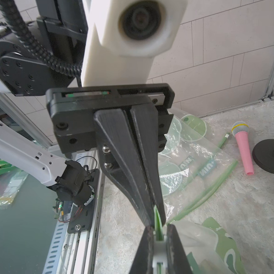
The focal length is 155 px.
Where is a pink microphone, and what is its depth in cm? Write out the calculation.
Pixel: (242, 145)
Endpoints: (239, 121), (245, 173)
Size in pixels = sqrt((245 - 239)**2 + (173 - 121)**2) = 52 px
True size ~ 16.6 cm
Depth = focal length * true size / size in pixels = 155 * 16.6 / 52 = 49.5 cm
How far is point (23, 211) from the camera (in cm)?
55.0
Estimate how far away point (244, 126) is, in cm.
51.1
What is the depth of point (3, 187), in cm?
63.9
